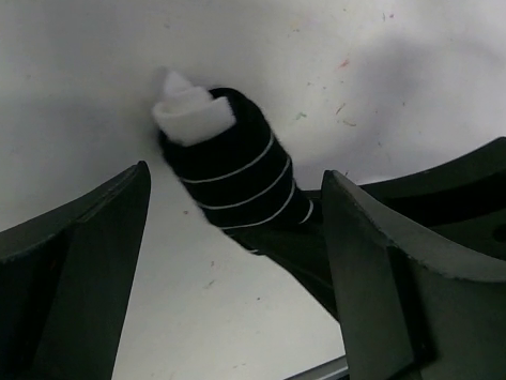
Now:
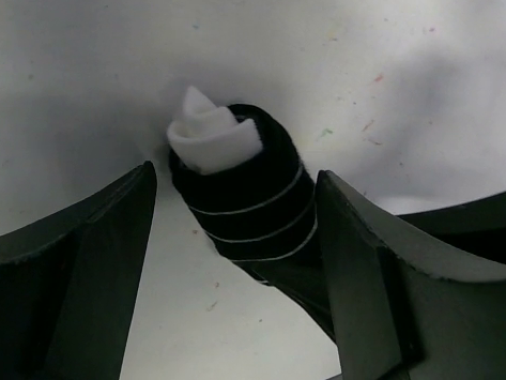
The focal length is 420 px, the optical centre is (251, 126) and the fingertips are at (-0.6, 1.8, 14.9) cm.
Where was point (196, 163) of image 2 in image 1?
[178, 136]
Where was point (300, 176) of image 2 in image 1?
[271, 145]
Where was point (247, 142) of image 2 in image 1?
[222, 116]
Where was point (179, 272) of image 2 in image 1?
[176, 250]
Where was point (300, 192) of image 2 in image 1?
[273, 159]
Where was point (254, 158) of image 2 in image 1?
[228, 130]
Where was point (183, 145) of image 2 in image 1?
[166, 119]
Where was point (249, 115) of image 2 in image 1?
[224, 94]
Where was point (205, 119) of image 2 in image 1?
[183, 96]
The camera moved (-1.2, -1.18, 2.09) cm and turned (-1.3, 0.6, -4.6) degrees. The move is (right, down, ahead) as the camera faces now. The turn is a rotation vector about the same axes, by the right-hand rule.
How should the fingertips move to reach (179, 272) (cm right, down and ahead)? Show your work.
Same point in image 1: (176, 250)
Lens distortion: small
With the camera's turn undone = (176, 250) rotated by (1.3, -0.6, 4.6) degrees = (163, 233)
Parallax in y = 233 - 272 = -39 px
Pixels from centre = 233 - 126 = 107 px
Depth = (focal length × move down - pixels from centre × move ahead) / parallax = (420 × (-1.18) - 107 × 2.09) / (-39) = (-495.6 - 223.63) / (-39) = -719.23 / (-39) = 18.4 cm
Right of the camera = (x - centre x) × depth / focal length = (179 - 251) × 18.4 / 420 = -3.2 cm
Down from the camera = (y - centre y) × depth / focal length = (272 - 126) × 18.4 / 420 = 6.4 cm
Offset = (right, down, depth) - fingertips = (-3.2, 6.4, 18.4) - (-0.6, 1.8, 14.9) = (-2.6, 4.6, 3.5) cm
Between the fingers? no
